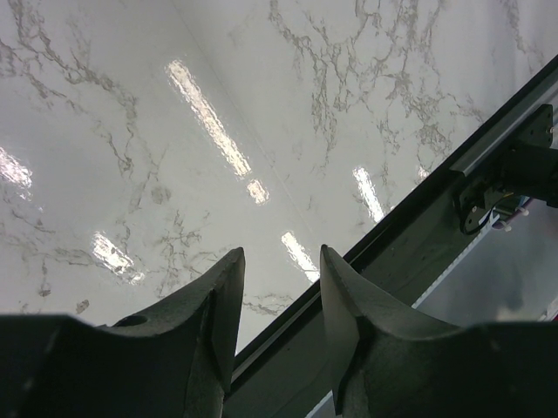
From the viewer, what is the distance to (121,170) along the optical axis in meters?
0.217

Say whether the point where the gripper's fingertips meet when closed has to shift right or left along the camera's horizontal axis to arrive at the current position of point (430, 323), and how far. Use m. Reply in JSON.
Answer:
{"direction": "right", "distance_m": 0.031}

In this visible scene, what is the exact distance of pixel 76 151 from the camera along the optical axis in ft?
0.659

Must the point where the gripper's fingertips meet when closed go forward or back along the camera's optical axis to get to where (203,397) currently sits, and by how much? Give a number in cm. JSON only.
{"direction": "back", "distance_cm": 7.2}

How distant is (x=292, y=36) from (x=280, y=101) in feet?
0.152

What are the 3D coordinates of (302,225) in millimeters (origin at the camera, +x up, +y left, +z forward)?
(-13, -17, 309)

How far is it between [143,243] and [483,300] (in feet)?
1.771

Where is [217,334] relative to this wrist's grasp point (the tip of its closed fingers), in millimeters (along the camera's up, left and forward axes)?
(-14, 16, -59)

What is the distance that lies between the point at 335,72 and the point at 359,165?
88 mm

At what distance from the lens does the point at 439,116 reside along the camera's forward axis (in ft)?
1.171

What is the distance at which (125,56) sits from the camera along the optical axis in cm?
19.8

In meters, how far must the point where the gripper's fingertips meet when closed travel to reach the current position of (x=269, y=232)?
0.144

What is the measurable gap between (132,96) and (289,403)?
0.344 metres

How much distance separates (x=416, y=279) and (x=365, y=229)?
0.127 meters

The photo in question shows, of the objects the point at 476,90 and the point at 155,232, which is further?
the point at 476,90

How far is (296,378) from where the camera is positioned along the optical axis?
36.9 centimetres

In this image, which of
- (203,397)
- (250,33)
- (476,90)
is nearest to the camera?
(203,397)

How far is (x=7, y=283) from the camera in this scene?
20.4 centimetres

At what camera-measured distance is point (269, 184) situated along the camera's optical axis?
277 mm

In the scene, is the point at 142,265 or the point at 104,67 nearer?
the point at 104,67

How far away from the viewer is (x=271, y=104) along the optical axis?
0.254m

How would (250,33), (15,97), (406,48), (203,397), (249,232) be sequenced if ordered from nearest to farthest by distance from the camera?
(203,397) < (15,97) < (250,33) < (249,232) < (406,48)

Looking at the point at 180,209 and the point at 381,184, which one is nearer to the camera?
the point at 180,209

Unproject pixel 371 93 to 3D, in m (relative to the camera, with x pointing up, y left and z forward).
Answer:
(0.103, -0.077, 0.300)

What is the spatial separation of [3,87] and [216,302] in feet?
0.581

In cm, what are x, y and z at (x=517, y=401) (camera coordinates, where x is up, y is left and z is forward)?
(-1.7, -2.0, 2.9)

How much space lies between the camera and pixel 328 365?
389mm
